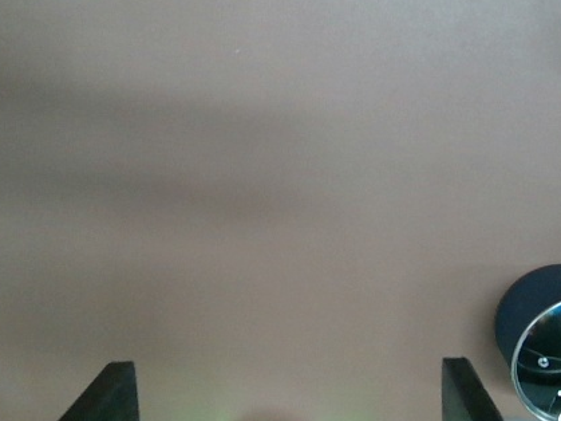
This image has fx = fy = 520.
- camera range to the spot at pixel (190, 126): 60.2 cm
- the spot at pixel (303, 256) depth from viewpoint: 64.2 cm
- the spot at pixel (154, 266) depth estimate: 66.7 cm
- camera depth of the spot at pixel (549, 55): 53.1 cm
